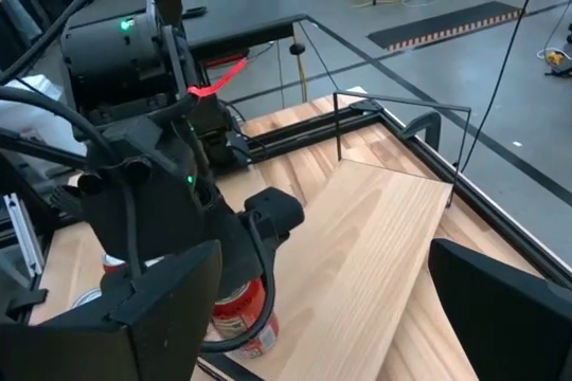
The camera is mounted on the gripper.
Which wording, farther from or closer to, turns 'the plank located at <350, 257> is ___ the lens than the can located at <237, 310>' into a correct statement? farther from
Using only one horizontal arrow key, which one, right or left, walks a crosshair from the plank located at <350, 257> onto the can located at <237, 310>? left
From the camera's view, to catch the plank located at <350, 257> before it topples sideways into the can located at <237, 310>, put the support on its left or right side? left
